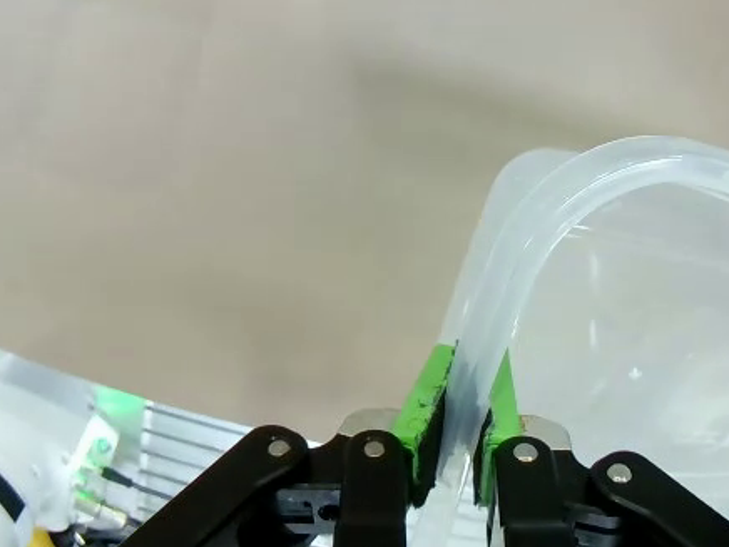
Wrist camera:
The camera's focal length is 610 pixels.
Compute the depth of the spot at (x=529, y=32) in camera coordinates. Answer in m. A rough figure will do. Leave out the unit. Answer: 0.35
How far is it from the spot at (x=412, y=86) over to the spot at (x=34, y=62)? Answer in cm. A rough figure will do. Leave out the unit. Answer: 26
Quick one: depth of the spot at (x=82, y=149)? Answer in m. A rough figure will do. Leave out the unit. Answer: 0.37
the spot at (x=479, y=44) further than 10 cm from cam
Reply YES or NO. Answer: YES
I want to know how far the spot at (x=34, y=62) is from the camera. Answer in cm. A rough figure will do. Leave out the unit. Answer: 35
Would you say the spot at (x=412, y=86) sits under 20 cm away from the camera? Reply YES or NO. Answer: NO
